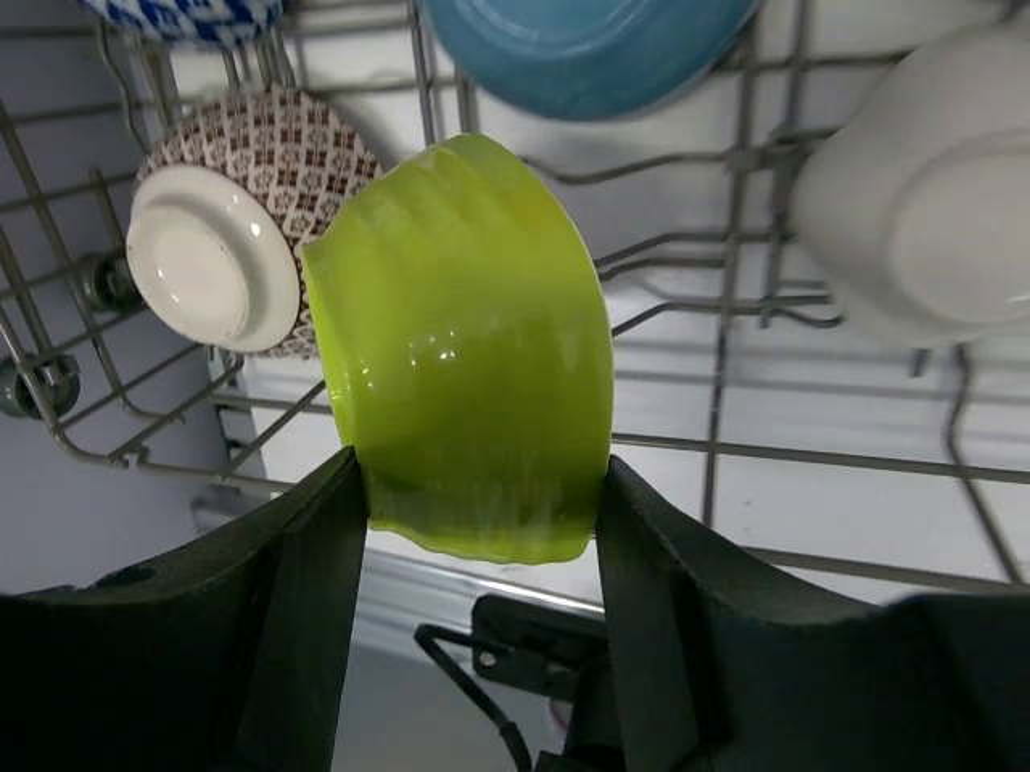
How wide is the lime-green bowl located at (467, 346) from the gripper's point of view? Answer in a sentence.
The real width of the lime-green bowl located at (467, 346) is roughly 0.060 meters.
How far does the lime-green bowl located at (467, 346) extend at its longest? Answer in a sentence.
Physically, the lime-green bowl located at (467, 346) is about 0.096 meters in length.
How far off is the lime-green bowl located at (467, 346) from whoever took this picture? Answer in a sentence.
From where the picture was taken, the lime-green bowl located at (467, 346) is about 0.121 meters away.
I'm wondering how far the lime-green bowl located at (467, 346) is from the brown-patterned bowl located at (242, 209). Answer in a sentence.
The segment joining the brown-patterned bowl located at (242, 209) and the lime-green bowl located at (467, 346) has a length of 0.141 meters.
